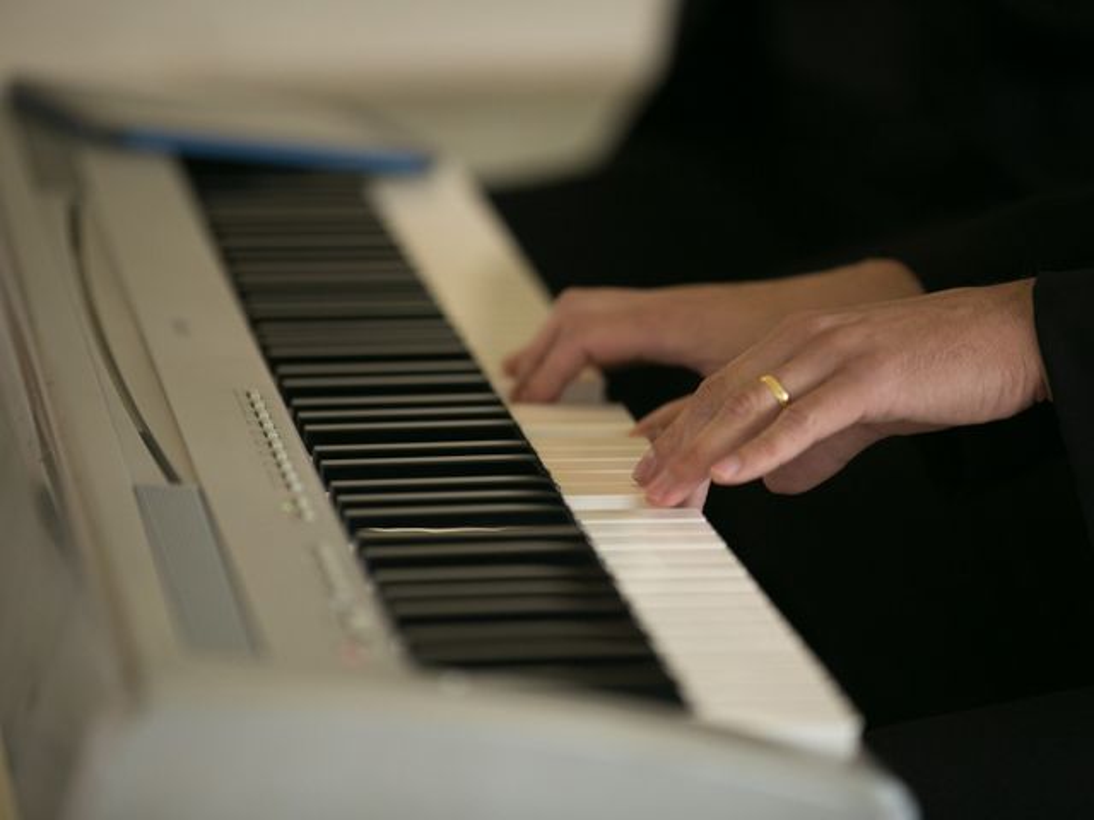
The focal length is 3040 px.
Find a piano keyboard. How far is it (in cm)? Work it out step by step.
Location: (493, 482)
Opposite edges: (190, 169), (852, 749)
Size in pixels = sqrt((852 - 190)^2 + (749 - 169)^2) = 880 px
Physical size ≈ 60.0 cm
Depth = focal length * physical size / size in pixels = 3040 * 60.0 / 880 = 207.3 cm
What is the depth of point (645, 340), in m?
2.409
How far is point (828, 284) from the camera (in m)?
2.444
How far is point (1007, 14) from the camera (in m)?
2.975
